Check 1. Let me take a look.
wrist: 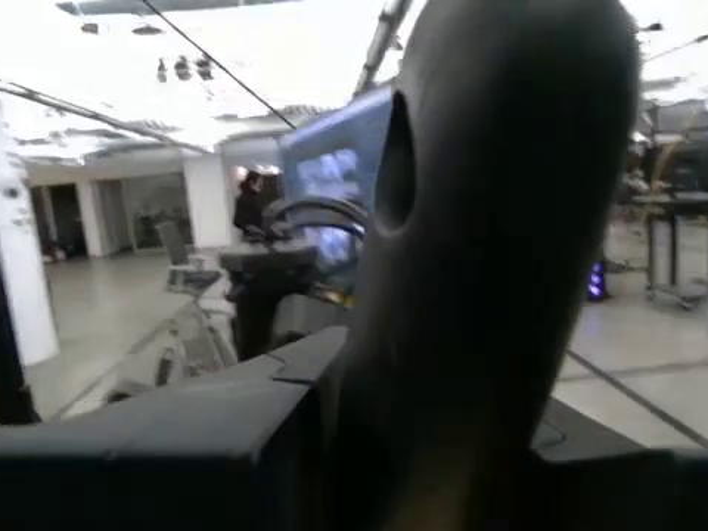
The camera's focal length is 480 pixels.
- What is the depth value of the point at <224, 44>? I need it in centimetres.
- 416 centimetres.
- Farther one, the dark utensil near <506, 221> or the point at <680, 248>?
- The point at <680, 248>.
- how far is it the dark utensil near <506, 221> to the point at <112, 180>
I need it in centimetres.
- 532 centimetres.
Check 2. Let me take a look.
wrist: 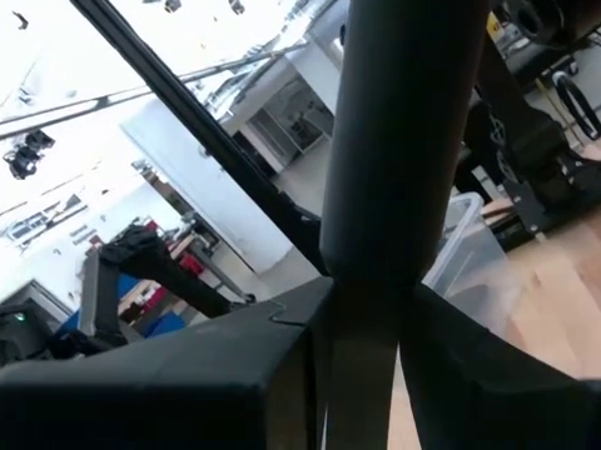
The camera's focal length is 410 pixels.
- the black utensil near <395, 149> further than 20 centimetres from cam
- No.
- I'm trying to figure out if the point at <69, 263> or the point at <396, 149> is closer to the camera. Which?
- The point at <396, 149>.
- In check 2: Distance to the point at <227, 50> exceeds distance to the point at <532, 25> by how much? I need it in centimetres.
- 434 centimetres.
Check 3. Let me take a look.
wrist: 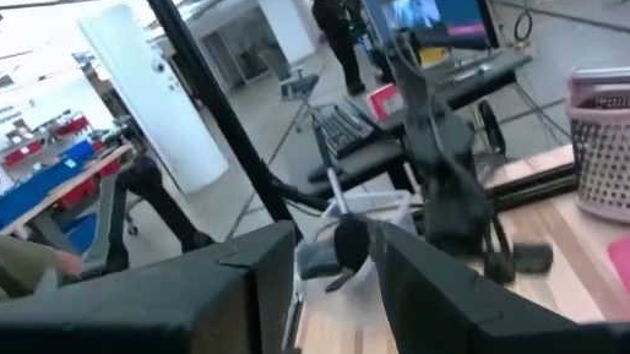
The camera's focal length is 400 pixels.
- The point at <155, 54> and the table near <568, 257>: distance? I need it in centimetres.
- 433 centimetres.
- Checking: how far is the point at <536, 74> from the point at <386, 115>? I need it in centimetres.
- 282 centimetres.
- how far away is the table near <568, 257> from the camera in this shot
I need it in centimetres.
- 66 centimetres.
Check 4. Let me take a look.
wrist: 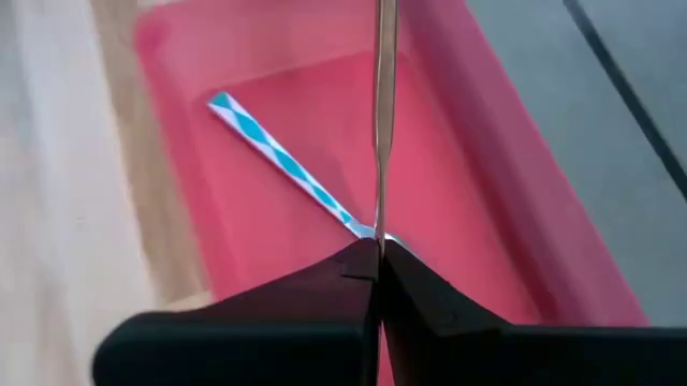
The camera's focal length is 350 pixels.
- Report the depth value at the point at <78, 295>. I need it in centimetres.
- 19 centimetres.
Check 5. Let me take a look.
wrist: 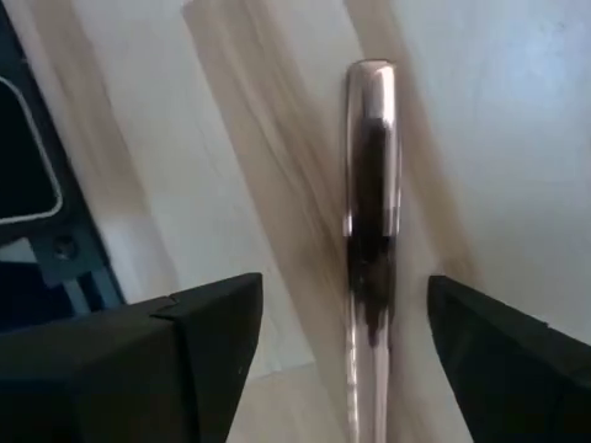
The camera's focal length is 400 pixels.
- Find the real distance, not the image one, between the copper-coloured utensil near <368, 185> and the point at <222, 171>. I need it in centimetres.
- 4 centimetres.
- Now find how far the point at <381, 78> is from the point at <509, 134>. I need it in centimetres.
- 3 centimetres.
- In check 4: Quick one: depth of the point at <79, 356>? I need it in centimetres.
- 19 centimetres.
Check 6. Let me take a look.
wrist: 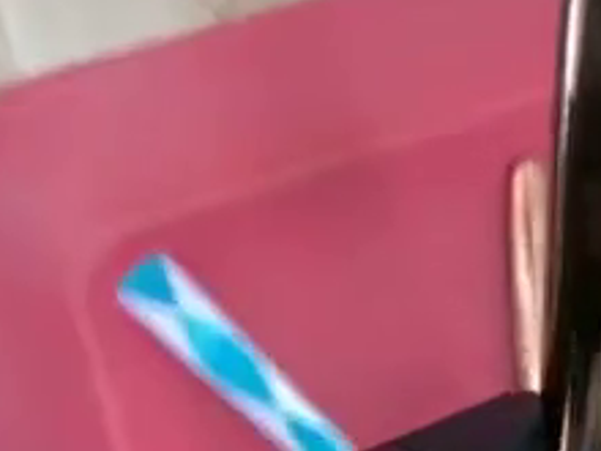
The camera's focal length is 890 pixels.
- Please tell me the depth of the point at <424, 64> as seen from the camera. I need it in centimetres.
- 22 centimetres.
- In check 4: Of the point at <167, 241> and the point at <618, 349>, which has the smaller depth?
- The point at <618, 349>.
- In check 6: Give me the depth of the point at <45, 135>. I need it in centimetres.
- 20 centimetres.
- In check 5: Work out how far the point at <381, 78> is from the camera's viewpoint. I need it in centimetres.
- 9 centimetres.
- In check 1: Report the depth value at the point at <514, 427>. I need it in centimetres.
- 6 centimetres.
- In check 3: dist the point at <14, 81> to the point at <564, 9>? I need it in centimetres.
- 628 centimetres.
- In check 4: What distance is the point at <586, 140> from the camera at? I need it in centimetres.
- 28 centimetres.
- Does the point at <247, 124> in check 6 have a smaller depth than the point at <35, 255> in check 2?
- Yes.
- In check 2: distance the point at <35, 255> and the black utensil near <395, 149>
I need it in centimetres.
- 570 centimetres.
